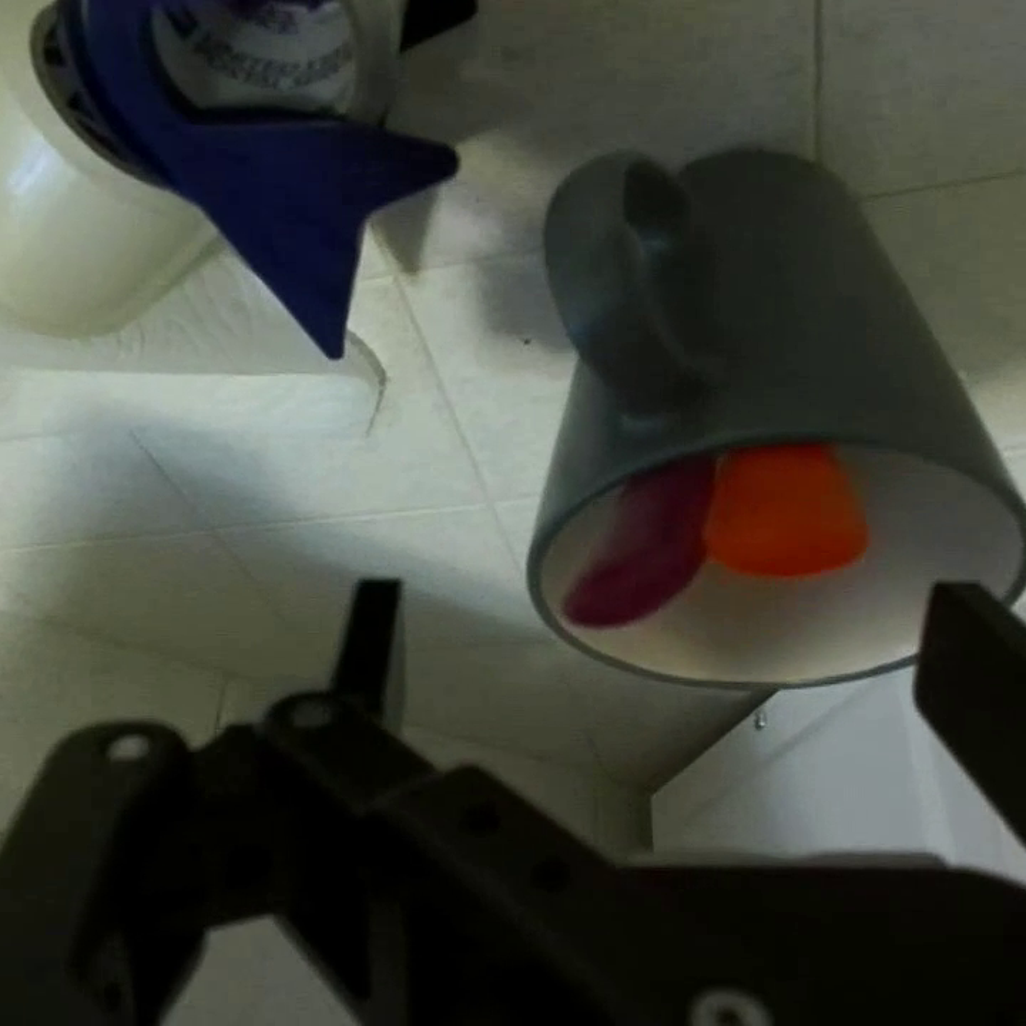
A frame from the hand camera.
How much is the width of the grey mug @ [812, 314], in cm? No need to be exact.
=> 8cm
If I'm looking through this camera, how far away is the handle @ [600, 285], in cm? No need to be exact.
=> 17cm
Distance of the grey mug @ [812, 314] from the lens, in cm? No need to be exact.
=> 19cm
